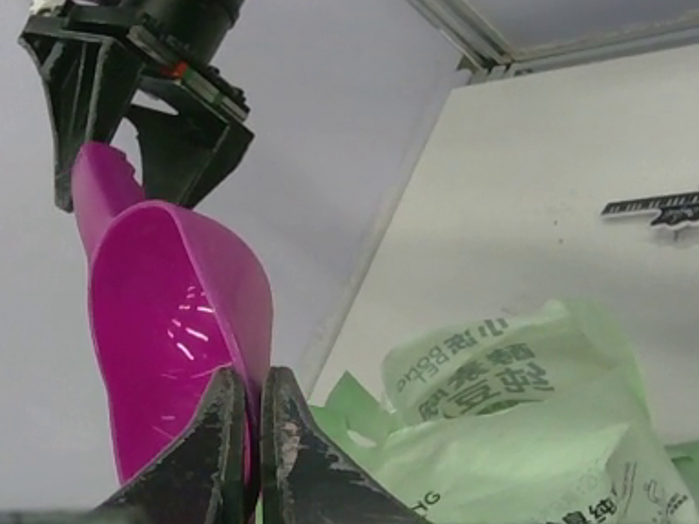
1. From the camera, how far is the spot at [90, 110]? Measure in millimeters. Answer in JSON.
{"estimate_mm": 319}
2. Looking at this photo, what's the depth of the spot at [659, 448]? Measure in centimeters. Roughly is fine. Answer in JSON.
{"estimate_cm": 39}
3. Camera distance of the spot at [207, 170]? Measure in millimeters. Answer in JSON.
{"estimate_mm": 379}
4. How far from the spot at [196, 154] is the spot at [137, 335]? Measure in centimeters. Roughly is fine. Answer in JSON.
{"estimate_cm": 19}
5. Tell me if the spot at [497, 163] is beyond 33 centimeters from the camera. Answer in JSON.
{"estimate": true}
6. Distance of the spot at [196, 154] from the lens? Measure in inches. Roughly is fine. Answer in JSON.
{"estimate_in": 15}
